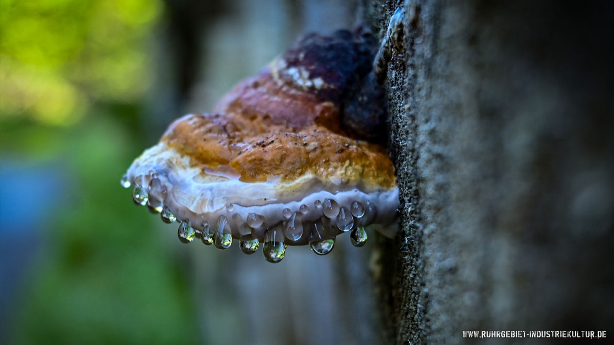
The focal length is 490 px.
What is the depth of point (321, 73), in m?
0.141
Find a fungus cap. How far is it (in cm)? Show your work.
Location: (279, 156)
Edges: (137, 203), (382, 112)
Apparent span = √((382 − 137)² + (203 − 112)²) = 261 px
True span ≈ 6.3 cm
Distance = focal length × true span ÷ apparent span = 490 × 6.3 ÷ 261 = 11.8 cm
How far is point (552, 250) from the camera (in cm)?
7.6
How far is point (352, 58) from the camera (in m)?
0.145
